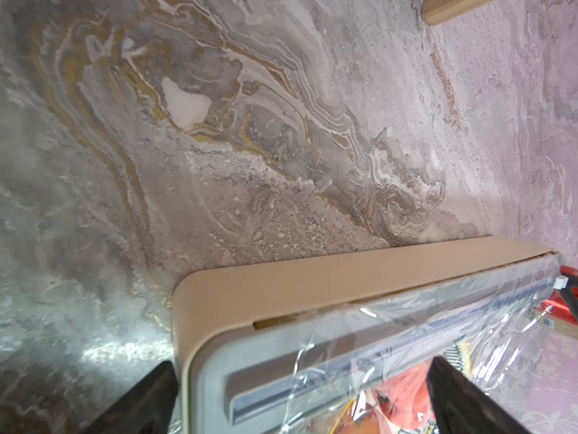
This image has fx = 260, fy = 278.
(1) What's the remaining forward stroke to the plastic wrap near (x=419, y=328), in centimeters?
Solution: 4.2 centimeters.
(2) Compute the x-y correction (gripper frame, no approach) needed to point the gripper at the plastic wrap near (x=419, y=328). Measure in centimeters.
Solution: You'd move 6.5 centimeters to the right and 2.6 centimeters down.
